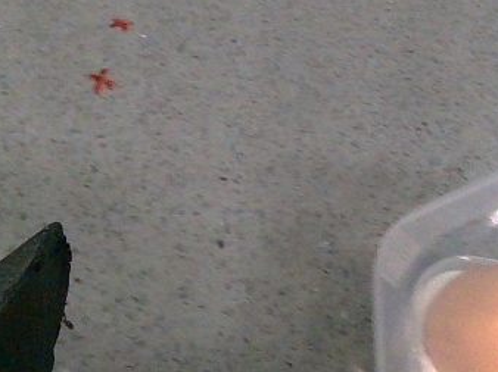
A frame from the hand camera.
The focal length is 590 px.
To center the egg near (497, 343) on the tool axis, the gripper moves 5.7 centimetres to the right and 6.3 centimetres down.
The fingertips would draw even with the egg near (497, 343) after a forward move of 3.1 centimetres.
